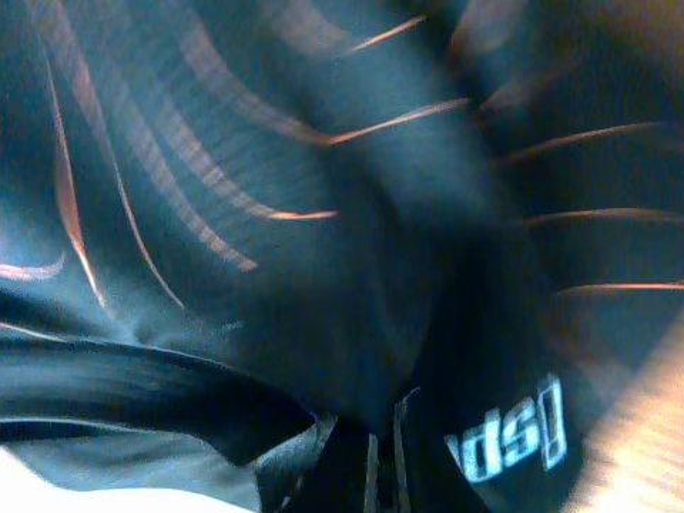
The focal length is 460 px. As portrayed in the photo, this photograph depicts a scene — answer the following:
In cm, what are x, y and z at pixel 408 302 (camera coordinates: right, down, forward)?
(1.9, 1.3, 12.8)

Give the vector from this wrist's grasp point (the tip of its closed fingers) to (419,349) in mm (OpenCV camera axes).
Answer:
(14, -8, 36)

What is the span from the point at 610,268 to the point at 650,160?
0.106 feet

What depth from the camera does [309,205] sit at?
4.80 inches

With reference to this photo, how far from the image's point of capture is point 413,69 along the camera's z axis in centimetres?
11.4

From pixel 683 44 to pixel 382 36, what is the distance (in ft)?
0.266

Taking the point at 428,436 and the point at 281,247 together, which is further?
the point at 281,247

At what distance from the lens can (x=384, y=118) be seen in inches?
4.64

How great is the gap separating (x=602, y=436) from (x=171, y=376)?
137 mm

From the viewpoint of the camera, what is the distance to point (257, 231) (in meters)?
0.123

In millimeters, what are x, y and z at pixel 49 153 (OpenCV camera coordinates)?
(-71, -25, 118)

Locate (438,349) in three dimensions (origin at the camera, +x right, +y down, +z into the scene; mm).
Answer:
(28, 27, 132)

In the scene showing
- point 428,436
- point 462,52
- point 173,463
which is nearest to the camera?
point 428,436

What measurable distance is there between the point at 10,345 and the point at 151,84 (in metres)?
0.077

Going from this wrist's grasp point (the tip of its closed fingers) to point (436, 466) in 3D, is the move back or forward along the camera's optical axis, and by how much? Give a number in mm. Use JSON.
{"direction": "back", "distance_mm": 32}

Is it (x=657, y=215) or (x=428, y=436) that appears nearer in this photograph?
(x=428, y=436)

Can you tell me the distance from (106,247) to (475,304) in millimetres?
100

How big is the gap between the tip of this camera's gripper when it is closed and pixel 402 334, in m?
0.038

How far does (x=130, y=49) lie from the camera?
0.369 ft

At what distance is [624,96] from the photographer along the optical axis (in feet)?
0.384

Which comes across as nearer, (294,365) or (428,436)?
(428,436)

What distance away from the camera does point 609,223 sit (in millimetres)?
125

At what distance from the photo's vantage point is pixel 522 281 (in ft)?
0.424

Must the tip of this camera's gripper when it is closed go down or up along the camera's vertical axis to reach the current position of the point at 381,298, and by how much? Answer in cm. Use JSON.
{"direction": "up", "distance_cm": 2.3}

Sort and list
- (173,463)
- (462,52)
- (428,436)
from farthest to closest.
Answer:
(173,463), (462,52), (428,436)

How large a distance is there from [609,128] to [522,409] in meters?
0.085

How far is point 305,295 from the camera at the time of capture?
0.126m
